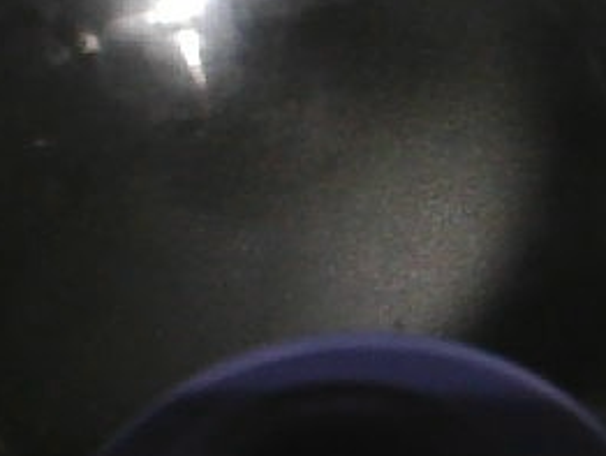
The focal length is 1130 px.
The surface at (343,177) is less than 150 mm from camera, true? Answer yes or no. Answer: no
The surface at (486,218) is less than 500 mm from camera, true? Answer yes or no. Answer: yes
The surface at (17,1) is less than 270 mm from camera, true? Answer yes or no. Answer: yes
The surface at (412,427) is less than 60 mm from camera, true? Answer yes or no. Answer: no
